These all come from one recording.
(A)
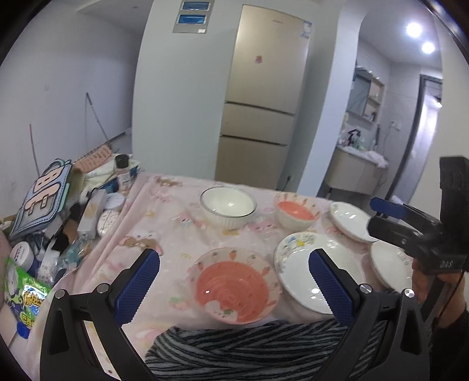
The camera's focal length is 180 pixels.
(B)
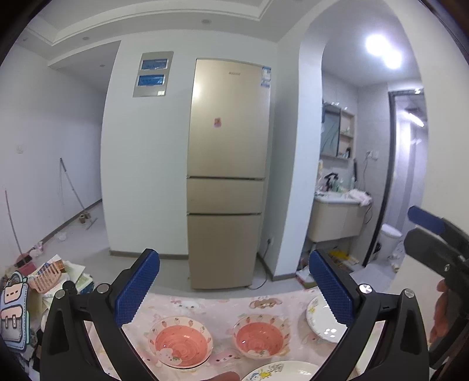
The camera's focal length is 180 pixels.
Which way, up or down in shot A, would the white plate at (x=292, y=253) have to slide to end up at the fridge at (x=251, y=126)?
Up
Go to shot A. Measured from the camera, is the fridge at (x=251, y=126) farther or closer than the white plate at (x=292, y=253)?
Farther
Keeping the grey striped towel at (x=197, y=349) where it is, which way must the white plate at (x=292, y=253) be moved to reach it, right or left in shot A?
Left
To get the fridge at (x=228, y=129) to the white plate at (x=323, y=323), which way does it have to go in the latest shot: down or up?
Down
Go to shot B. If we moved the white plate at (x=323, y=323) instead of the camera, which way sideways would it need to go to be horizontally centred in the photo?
Left
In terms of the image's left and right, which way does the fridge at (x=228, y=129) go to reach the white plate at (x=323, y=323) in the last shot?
Right
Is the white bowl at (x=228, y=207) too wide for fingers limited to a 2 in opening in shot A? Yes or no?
Yes
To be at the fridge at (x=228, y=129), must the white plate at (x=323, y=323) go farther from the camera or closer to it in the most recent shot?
Farther
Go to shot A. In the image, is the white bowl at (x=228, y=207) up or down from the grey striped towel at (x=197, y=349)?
Up
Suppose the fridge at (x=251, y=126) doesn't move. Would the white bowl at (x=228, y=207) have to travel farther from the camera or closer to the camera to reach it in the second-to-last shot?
Farther
